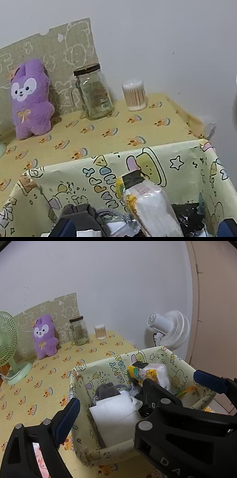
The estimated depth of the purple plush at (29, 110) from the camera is five hundred ninety-four millimetres.
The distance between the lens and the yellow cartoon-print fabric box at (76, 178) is two hundred eighteen millimetres.
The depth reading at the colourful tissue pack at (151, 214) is one hundred thirty-nine millimetres.
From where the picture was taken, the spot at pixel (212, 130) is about seven hundred seventy-eight millimetres away.
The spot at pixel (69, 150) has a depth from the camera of four hundred seventy-four millimetres.
